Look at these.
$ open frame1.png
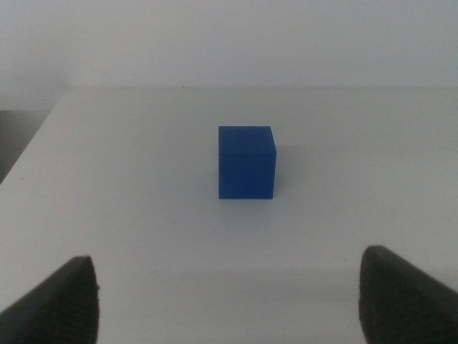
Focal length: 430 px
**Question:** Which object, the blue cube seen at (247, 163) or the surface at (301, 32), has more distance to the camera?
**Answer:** surface at (301, 32)

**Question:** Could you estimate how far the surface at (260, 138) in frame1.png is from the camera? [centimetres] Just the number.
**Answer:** 39.0

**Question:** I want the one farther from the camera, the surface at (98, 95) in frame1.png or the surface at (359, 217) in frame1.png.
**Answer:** surface at (98, 95) in frame1.png

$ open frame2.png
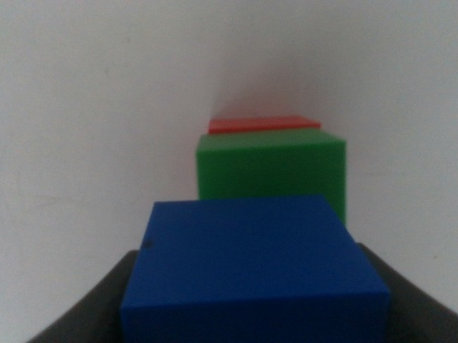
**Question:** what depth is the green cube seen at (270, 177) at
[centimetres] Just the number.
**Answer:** 17.4

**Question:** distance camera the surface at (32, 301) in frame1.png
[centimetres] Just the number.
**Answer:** 9.0

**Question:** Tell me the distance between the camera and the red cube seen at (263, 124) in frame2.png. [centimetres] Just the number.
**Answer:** 22.1

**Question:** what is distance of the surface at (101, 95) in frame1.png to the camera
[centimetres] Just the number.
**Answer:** 60.6

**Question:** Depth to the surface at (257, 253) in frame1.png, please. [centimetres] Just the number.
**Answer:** 34.2

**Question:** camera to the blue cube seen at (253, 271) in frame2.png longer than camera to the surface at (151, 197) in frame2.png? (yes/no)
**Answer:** no

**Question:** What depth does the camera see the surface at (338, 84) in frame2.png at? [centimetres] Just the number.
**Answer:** 23.6

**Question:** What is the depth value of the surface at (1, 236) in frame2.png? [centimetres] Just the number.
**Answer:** 23.4

